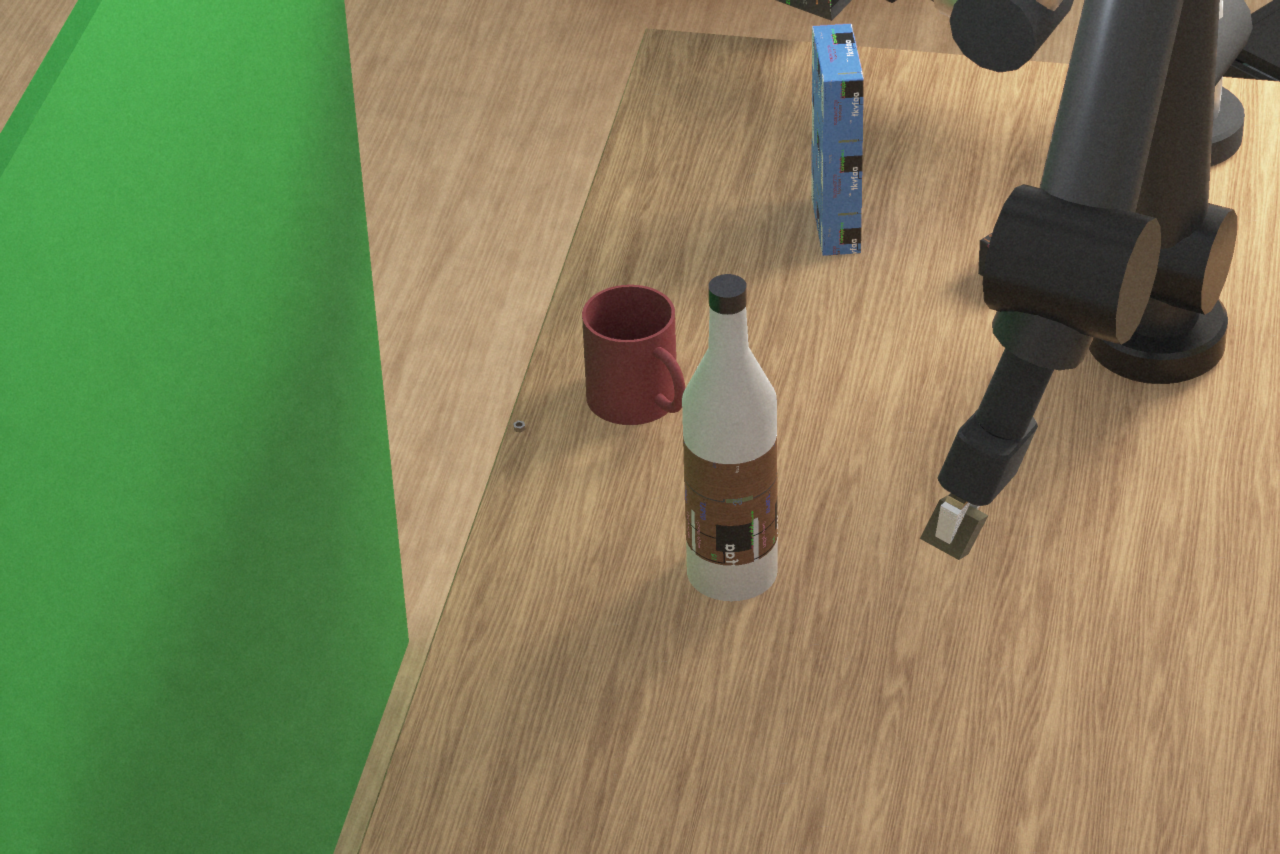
[INFO] distance the bottle seen at 730,458 to the box seen at 837,138: 0.48 m.
[INFO] the bottle seen at 730,458 z-depth: 2.73 m.
[INFO] camera depth of the box seen at 837,138: 3.10 m.
[INFO] the mug seen at 631,355 distance from viewpoint: 2.95 m.
[INFO] the mug seen at 631,355 to the spot at pixel 763,576 dist: 0.25 m.
[INFO] camera-nearest of the spot at pixel 1224,59 and the spot at pixel 1055,240: The spot at pixel 1055,240.
[INFO] the spot at pixel 983,490 depth: 2.56 m.
